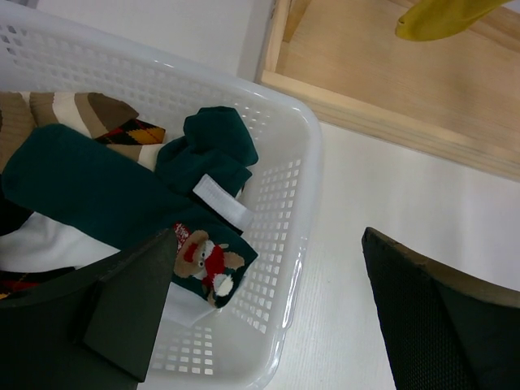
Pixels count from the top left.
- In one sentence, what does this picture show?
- A gripper's dark fingers are held over a white basket of patterned and plain knitted items, next to a light wooden tray or box.
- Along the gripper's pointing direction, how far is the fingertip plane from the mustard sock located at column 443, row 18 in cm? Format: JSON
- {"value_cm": 20.8}
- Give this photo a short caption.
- Socks in a white plastic basket
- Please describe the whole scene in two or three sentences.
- A white plastic basket with perforated sides sits on a white surface and holds several socks or similar knitted items, including a dark green one with a festive character on it. Beside it is part of a light wooden tray or box with something yellow at its edge. Two dark gripper fingers reach into view from the bottom of the picture.
